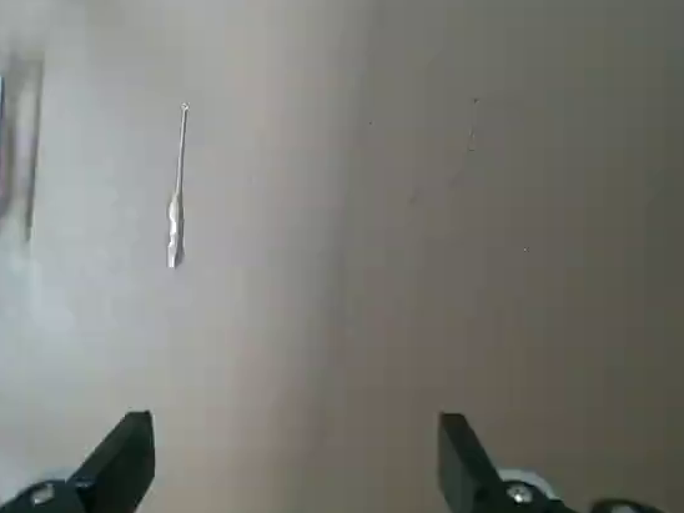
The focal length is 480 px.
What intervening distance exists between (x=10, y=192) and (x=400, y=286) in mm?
492

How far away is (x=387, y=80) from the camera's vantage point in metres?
0.554

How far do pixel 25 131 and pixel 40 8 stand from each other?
14.6 cm

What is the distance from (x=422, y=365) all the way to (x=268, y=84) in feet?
1.256

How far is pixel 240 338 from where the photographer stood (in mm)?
597

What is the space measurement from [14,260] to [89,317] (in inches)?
4.65

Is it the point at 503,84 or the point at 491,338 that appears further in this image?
the point at 491,338

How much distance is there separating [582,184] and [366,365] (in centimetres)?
33.2

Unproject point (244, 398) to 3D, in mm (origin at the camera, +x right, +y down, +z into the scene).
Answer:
(-124, 179, 607)

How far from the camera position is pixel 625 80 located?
549 mm

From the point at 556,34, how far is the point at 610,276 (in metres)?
0.286

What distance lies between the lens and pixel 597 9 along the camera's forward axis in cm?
54.0

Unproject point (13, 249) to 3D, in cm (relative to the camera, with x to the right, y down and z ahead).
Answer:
(-41.2, -0.9, 58.7)

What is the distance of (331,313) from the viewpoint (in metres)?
0.591

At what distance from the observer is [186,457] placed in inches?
24.35

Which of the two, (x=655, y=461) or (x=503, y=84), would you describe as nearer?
(x=503, y=84)

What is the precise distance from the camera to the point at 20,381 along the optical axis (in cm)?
61.0

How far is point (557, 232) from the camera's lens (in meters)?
0.572

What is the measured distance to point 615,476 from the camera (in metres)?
0.609

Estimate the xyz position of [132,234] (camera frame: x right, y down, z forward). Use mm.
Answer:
(-257, -27, 582)
